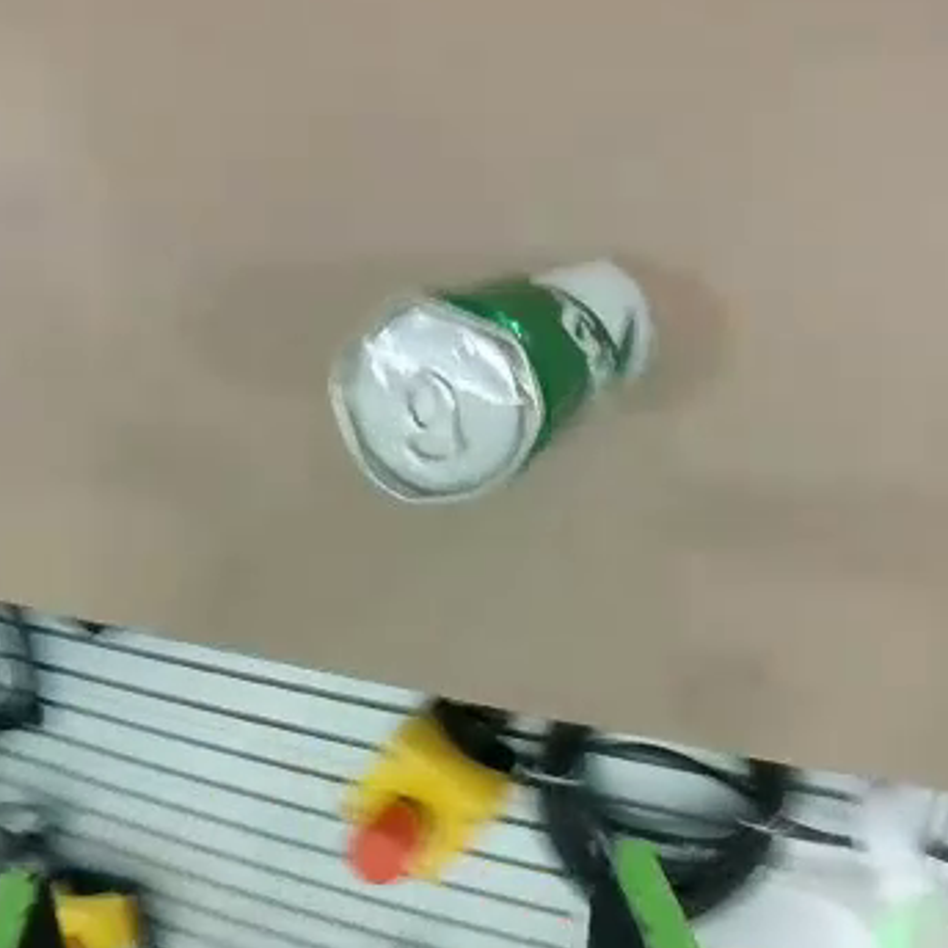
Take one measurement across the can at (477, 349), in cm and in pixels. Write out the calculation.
Physical size ≈ 4.4 cm
Opposite edges: (431, 292), (551, 440)
Size in the image = √((551 − 431)² + (440 − 292)²) = 191 px
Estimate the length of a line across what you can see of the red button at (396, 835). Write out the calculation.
Physical size ≈ 4.8 cm
Opposite edges: (358, 874), (421, 811)
Size in the image = √((421 − 358)² + (874 − 811)²) = 89 px
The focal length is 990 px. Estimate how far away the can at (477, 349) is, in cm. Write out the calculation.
Depth = focal length × physical size / size in the image = 990 × 4.4 / 191 = 22.8 cm
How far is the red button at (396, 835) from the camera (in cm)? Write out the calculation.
Depth = focal length × physical size / size in the image = 990 × 4.8 / 89 = 53.4 cm
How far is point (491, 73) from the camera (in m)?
0.320
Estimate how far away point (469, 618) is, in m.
0.396
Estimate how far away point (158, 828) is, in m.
0.726
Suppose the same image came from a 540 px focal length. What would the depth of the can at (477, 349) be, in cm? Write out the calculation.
Depth = focal length × physical size / size in the image = 540 × 4.4 / 191 = 12.4 cm
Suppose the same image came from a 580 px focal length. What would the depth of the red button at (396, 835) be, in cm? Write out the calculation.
Depth = focal length × physical size / size in the image = 580 × 4.8 / 89 = 31.3 cm
